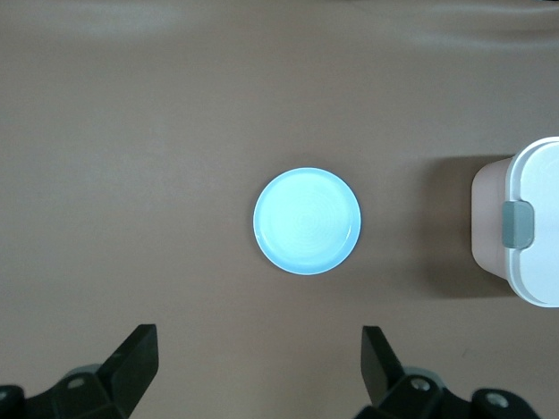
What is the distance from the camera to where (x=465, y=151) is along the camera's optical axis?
0.621 metres

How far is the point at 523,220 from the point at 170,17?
0.640 m

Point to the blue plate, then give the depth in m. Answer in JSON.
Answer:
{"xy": [306, 220], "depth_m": 0.613}

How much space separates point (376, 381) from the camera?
125 millimetres

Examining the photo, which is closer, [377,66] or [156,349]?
[156,349]

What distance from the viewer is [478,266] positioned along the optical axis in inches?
24.74

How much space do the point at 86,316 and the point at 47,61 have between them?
1.484ft

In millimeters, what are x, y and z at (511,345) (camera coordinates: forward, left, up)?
(638, -434, -255)

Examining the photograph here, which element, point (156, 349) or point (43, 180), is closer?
point (156, 349)

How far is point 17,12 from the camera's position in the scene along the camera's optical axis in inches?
23.35

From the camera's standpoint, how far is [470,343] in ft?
2.086

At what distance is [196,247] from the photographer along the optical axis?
0.617 meters

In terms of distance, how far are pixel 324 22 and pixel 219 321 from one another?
56.1cm

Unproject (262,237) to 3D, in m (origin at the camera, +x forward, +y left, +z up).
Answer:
(0.608, 0.030, -0.049)

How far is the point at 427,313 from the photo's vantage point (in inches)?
24.85

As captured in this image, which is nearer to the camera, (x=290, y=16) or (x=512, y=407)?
(x=512, y=407)

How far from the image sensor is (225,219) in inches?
24.25

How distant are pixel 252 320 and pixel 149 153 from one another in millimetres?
349
